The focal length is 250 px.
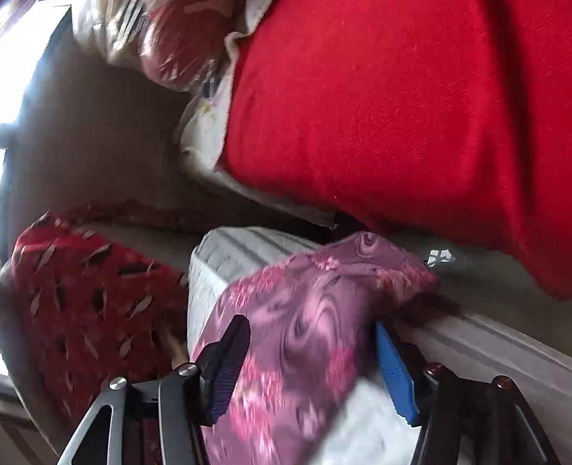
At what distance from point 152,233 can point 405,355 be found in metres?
0.409

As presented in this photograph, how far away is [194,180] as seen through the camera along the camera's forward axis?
512 mm

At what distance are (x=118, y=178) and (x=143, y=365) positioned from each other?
37.5 cm

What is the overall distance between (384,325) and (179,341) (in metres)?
0.291

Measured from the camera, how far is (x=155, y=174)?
50.8 cm

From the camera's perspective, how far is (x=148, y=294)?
34.1 centimetres

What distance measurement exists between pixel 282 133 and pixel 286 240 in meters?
0.095

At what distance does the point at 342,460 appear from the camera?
0.266 feet

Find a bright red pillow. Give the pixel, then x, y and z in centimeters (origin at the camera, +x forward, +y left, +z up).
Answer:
(424, 116), at (10.5, -6.8, 6.0)

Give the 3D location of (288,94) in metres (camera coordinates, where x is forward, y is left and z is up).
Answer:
(0.192, 0.000, 0.117)

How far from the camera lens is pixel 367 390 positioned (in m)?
0.091

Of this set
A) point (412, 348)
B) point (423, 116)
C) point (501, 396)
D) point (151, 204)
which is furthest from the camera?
point (151, 204)

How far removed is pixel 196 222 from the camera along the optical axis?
1.491 feet

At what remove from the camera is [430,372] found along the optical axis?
6.0cm

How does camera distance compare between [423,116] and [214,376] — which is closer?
[214,376]

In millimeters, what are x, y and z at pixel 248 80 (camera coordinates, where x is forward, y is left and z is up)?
(242, 44, 167)

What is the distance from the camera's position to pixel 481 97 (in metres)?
0.072

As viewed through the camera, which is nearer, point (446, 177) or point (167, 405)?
point (167, 405)
